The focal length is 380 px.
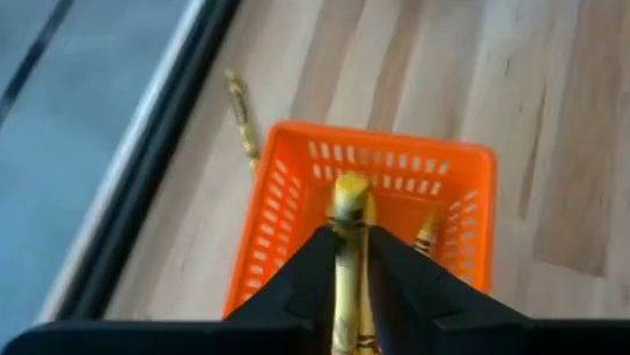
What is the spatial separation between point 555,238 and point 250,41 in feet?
0.808

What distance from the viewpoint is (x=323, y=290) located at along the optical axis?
68mm

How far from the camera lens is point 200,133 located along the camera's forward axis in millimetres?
270

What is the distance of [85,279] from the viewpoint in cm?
23.6

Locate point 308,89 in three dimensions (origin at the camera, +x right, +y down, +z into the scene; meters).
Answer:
(-0.005, -0.063, 0.269)

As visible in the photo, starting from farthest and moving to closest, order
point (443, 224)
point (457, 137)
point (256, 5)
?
point (256, 5), point (457, 137), point (443, 224)

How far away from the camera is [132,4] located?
59.85 inches

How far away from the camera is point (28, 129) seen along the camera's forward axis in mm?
1392

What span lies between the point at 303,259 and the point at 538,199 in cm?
19.5

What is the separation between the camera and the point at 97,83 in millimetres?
1414

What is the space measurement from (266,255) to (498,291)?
13.1cm

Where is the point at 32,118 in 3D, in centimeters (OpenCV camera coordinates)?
(-105.5, -22.0, 140.6)

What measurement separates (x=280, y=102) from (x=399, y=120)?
0.084 metres

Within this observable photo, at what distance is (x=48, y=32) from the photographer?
1.540 m

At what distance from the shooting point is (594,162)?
22.4 centimetres

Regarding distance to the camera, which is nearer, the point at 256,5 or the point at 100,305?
the point at 100,305

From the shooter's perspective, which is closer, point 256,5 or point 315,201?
point 315,201

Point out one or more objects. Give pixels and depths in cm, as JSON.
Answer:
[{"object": "yellow crayon", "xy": [349, 246], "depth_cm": 10.9}, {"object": "orange basket", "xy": [281, 182], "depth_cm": 21.5}]
